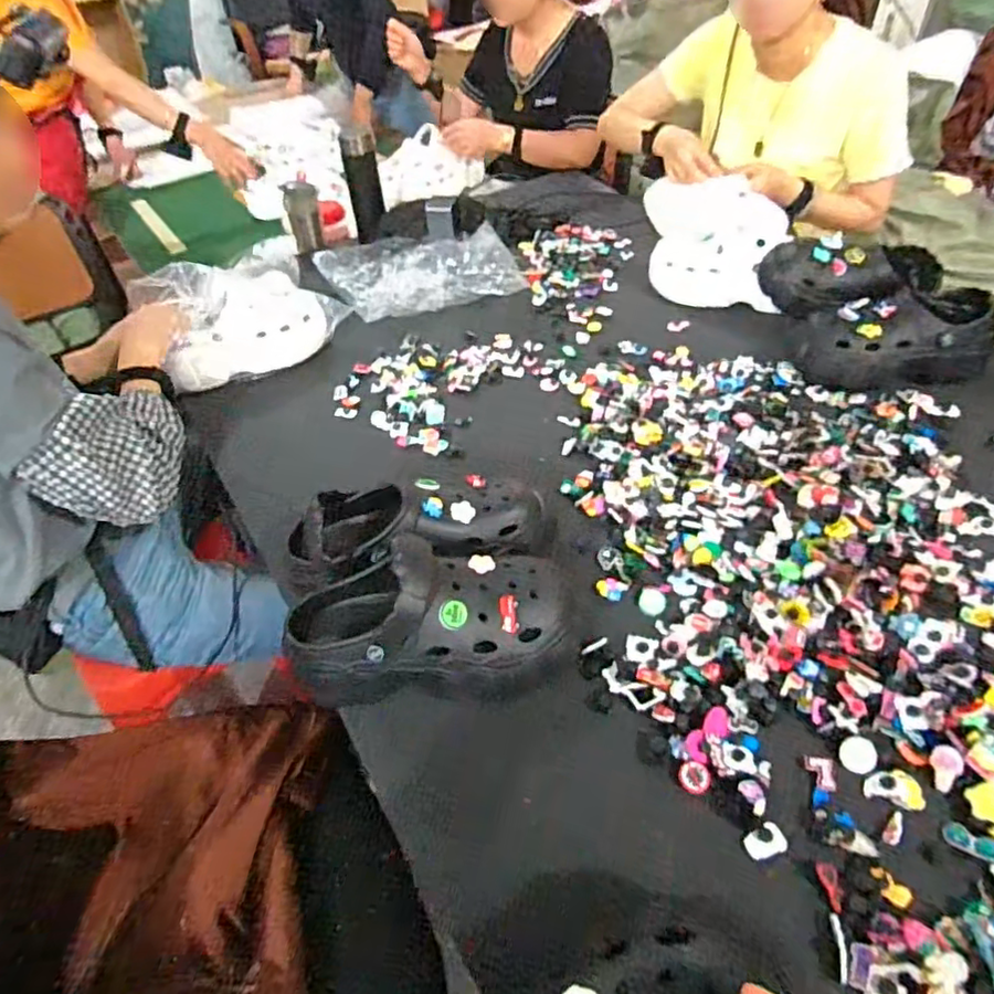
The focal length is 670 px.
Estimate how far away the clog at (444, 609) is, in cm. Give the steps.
Edge pixels: (284, 629), (569, 607)
Physical size ≈ 26.0 cm
Size in the image = √((569 - 284)² + (629 - 607)²) = 286 px
Depth = focal length · physical size / size in the image = 670 · 26.0 / 286 = 60.9 cm
